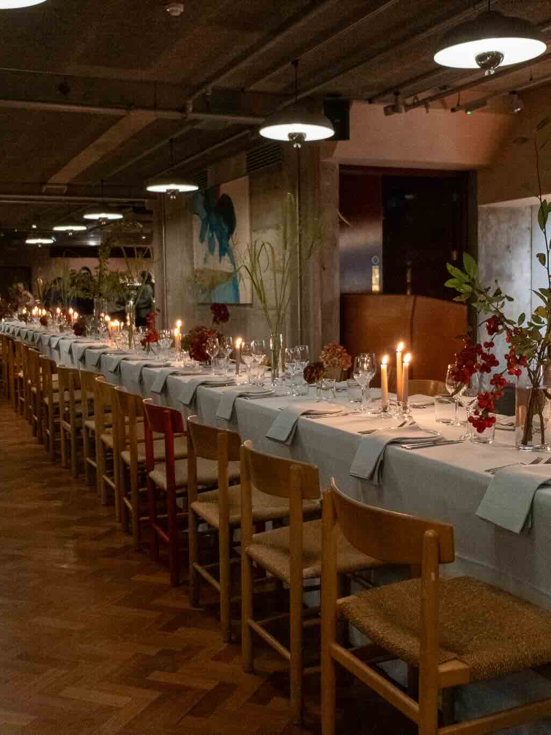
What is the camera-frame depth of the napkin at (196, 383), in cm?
443.7
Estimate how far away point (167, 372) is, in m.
5.009
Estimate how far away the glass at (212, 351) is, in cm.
507.5
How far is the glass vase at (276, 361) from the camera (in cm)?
442.1
